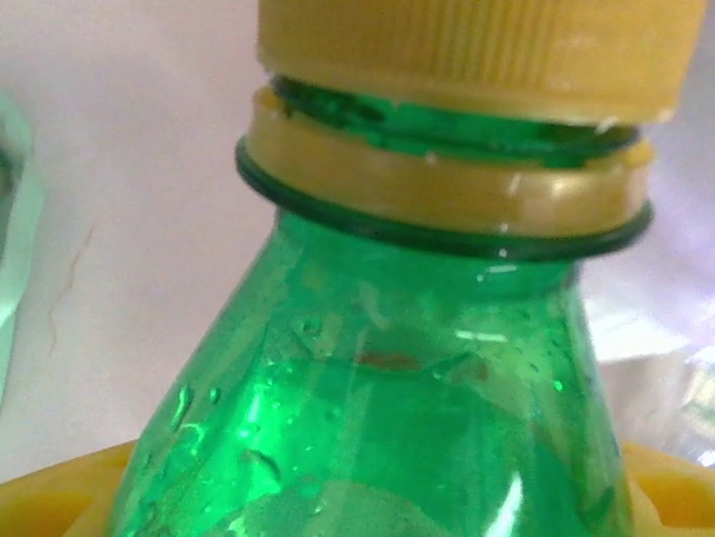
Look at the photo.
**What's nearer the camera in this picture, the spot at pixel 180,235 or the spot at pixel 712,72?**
Going with the spot at pixel 180,235.

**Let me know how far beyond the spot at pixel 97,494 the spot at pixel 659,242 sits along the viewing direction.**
It's 35.2 centimetres farther away.

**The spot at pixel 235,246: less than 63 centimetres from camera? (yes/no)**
yes

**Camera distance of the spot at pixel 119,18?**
I'd say 43.1 centimetres.

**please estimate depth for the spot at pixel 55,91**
Its depth is about 40.3 centimetres.

